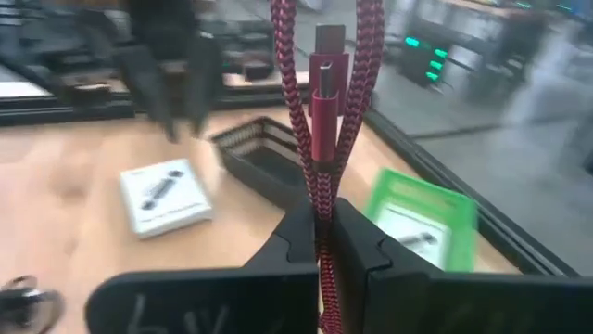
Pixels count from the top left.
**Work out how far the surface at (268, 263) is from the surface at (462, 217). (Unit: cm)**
They're about 36.9 centimetres apart.

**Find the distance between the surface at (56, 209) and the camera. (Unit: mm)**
Estimated at 359 millimetres.

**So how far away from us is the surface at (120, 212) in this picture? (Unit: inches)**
I'd say 14.4 inches.

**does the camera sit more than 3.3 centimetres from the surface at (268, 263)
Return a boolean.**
true

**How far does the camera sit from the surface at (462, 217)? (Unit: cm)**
The camera is 36.3 centimetres from the surface at (462, 217).

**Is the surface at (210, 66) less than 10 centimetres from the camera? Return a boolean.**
false

